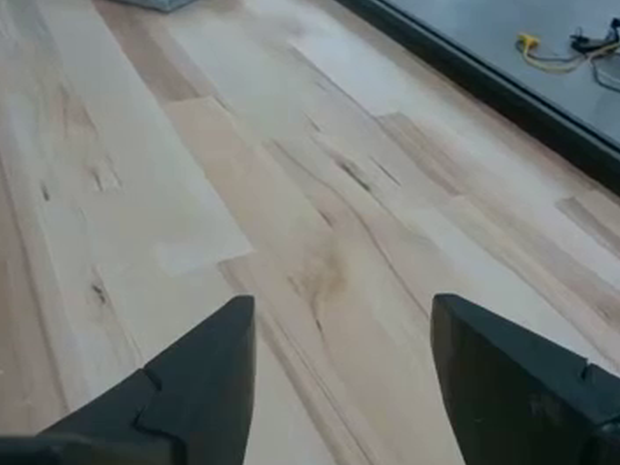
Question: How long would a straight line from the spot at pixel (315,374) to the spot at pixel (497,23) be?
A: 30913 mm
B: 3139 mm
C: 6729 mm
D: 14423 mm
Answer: B: 3139 mm

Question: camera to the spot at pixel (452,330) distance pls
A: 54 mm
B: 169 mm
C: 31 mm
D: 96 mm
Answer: D: 96 mm

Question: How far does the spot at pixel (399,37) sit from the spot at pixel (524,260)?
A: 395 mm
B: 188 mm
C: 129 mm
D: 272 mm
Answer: D: 272 mm

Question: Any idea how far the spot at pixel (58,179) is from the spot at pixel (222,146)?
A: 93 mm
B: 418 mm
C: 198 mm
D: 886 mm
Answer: A: 93 mm

